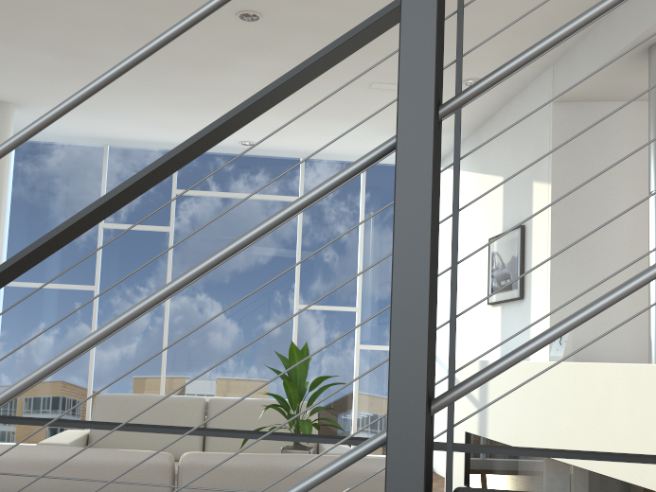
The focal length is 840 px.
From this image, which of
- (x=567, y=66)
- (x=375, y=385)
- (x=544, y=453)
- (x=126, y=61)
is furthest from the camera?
(x=375, y=385)

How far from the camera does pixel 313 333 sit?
21.7 ft

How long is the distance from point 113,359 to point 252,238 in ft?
21.2

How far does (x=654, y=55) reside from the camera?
361cm

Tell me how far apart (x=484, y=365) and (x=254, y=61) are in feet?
6.66

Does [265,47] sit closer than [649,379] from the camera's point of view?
No

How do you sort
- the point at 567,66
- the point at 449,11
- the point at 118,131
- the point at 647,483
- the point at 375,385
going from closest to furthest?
the point at 647,483, the point at 449,11, the point at 567,66, the point at 118,131, the point at 375,385

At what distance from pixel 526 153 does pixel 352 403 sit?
2680 mm

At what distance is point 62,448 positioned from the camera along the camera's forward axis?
2067 mm

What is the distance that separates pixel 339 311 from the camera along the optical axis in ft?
21.8

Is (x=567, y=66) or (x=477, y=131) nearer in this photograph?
(x=567, y=66)

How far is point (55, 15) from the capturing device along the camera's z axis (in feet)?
13.3

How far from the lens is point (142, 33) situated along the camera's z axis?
13.9 feet

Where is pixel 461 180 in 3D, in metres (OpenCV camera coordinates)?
(0.95, -0.47, 6.06)

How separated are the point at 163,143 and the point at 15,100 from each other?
1.26 metres

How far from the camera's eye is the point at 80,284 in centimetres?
642

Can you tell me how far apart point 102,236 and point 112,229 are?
0.09m

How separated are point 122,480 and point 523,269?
3.12 metres

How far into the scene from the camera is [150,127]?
235 inches

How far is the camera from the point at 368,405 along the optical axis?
6593 millimetres

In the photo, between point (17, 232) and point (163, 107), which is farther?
point (17, 232)

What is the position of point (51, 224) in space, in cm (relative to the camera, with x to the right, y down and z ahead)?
(-214, -17, 645)

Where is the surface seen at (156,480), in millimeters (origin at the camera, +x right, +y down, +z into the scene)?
(-430, 587, 2075)
